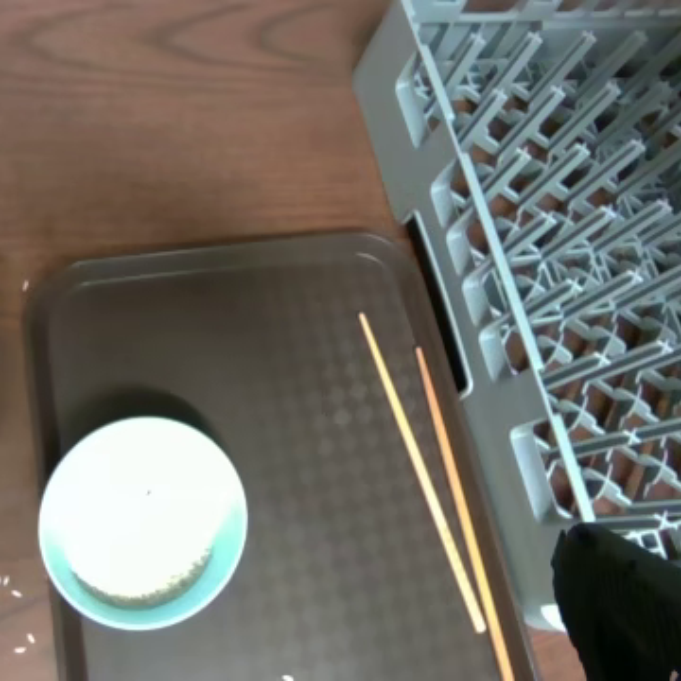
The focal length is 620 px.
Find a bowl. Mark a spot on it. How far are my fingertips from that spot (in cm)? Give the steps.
Where the fingertips would meet: pixel (258, 558), depth ≈ 9.5 cm
Bowl: pixel (91, 475), depth ≈ 37.8 cm
Ahead = object depth - fingertip depth = 37.8 - 9.5 = 28.3 cm
Right of the fingertips ≈ -10.6 cm
Down from the fingertips ≈ 4.9 cm
Total distance = √(ahead² + right² + down²) = √(28.3² + (-10.6)² + 4.9²) = 30.6 cm
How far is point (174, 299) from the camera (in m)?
0.45
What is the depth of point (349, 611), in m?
0.41
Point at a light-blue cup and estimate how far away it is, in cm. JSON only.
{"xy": [161, 615], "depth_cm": 35.2}
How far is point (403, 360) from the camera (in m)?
0.47
